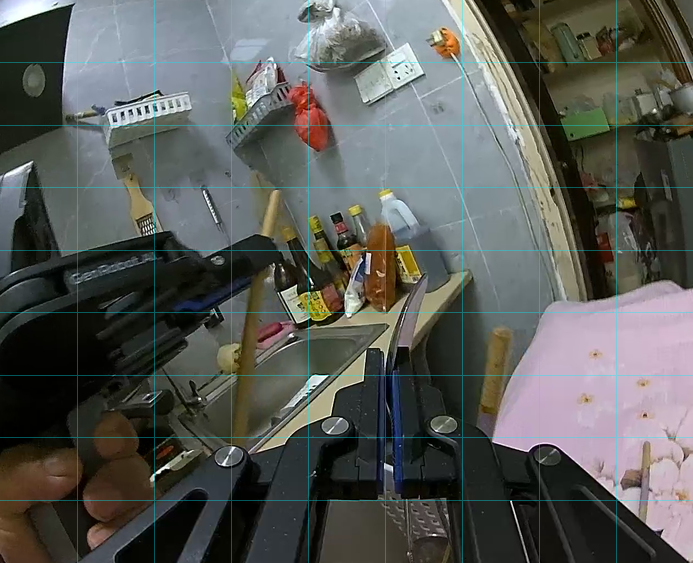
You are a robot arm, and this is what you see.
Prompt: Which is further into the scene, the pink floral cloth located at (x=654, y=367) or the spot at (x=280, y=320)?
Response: the spot at (x=280, y=320)

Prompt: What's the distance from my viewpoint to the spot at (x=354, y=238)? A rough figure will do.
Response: 92 centimetres

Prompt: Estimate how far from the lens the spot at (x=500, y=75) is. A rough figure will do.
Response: 54 centimetres

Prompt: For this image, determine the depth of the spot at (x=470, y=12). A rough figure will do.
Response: 50 centimetres

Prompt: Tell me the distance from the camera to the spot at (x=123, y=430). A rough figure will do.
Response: 10 centimetres

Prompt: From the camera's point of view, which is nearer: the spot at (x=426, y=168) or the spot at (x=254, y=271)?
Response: the spot at (x=254, y=271)

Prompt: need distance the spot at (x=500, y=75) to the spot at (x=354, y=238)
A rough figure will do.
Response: 56 centimetres

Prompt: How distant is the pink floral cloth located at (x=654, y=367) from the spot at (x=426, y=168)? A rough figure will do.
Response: 62 centimetres

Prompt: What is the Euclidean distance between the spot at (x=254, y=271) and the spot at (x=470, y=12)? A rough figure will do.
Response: 70 centimetres

